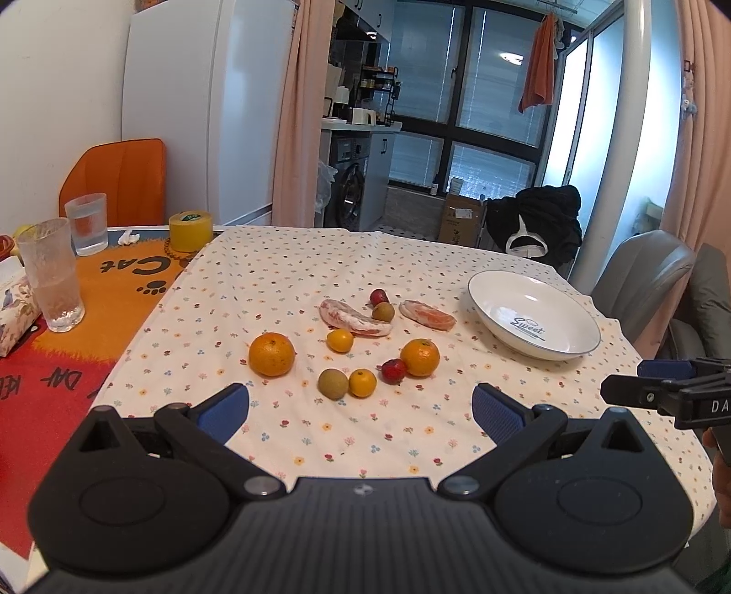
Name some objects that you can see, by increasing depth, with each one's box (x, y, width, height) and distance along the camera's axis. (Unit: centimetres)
1. green-brown round fruit: [318, 369, 31, 32], 29.1 cm
2. orange fruit: [248, 333, 48, 44], 29.5 cm
3. orange fruit: [349, 369, 28, 29], 29.9 cm
4. dark red round fruit: [381, 359, 26, 25], 31.8 cm
5. orange fruit: [400, 339, 40, 38], 32.6 cm
6. orange fruit: [326, 329, 28, 24], 34.9 cm
7. sausage: [319, 299, 73, 38], 37.9 cm
8. green-brown round fruit: [372, 302, 23, 21], 40.2 cm
9. sausage: [399, 300, 57, 31], 41.4 cm
10. dark red round fruit: [370, 289, 19, 18], 43.0 cm
11. clear drinking glass: [64, 193, 44, 63], 43.3 cm
12. white oval bowl: [468, 271, 133, 90], 46.4 cm
13. yellow tape roll: [169, 211, 44, 41], 50.2 cm
14. orange chair: [59, 139, 107, 88], 87.5 cm
15. gray chair: [591, 230, 104, 113], 99.0 cm
16. cardboard box: [438, 194, 48, 53], 253.6 cm

